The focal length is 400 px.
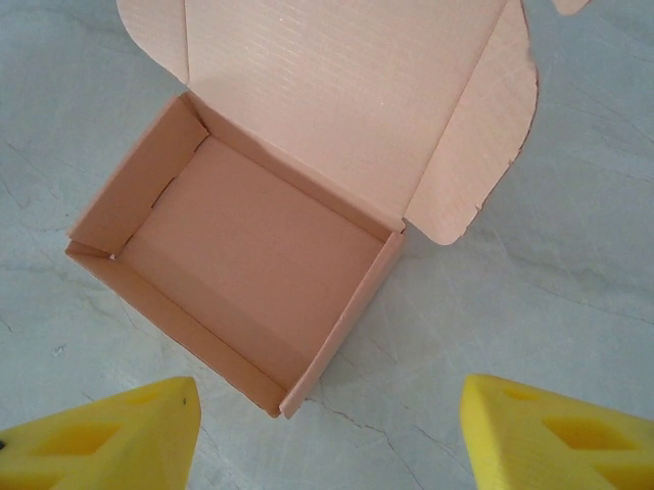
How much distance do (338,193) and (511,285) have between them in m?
0.105

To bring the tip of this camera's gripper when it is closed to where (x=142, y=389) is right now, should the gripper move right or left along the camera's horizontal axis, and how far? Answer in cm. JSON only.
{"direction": "left", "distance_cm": 3.9}

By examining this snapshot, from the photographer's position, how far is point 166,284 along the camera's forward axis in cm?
24.4

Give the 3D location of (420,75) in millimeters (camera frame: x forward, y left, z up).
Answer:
(134, -33, 58)

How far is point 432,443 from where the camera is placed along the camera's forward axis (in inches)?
8.08

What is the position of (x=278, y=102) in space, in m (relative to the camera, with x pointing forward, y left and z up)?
(0.189, 0.021, 0.068)

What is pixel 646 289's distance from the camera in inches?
8.01

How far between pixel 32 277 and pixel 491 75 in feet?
0.954

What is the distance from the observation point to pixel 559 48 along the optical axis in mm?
236

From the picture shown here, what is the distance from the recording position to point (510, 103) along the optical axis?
0.372ft

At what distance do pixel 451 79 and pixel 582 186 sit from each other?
0.139 meters

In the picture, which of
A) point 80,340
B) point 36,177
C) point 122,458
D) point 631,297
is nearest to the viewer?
point 122,458

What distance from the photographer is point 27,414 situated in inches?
9.60

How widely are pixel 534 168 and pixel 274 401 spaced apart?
18.9cm

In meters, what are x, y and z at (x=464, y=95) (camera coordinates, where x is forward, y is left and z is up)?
(0.126, -0.045, 0.048)

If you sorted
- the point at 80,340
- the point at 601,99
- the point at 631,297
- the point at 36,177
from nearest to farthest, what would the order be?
the point at 631,297
the point at 601,99
the point at 80,340
the point at 36,177

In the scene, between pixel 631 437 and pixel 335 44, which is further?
pixel 335 44

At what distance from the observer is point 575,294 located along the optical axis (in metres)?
0.208

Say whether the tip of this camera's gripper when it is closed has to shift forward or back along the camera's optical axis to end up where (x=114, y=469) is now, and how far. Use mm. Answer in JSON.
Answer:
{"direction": "back", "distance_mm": 33}

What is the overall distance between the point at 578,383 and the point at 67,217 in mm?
320

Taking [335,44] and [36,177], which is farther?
[36,177]

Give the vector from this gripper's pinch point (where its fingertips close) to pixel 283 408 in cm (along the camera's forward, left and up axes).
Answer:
(8.4, 1.9, -3.7)

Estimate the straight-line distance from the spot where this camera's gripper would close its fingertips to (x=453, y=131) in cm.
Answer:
9.6

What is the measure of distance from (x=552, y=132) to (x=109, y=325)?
11.30 inches

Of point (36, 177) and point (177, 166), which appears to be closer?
point (177, 166)

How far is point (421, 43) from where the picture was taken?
128 millimetres

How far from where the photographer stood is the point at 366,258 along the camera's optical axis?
0.749 feet
